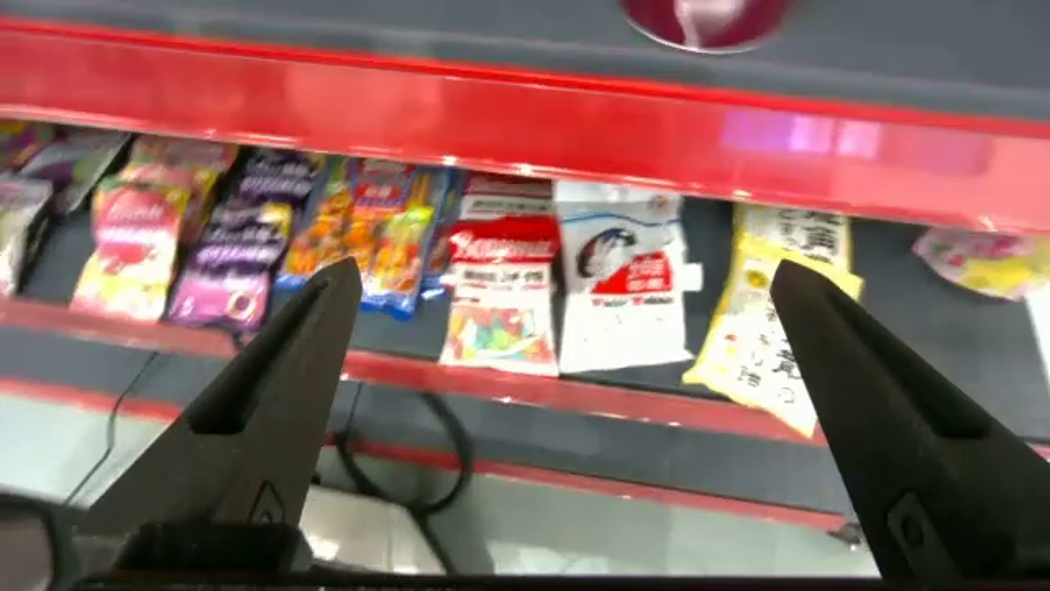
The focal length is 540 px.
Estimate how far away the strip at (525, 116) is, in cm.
19.6
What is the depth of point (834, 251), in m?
0.612
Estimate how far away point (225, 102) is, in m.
0.206
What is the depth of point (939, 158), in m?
0.190
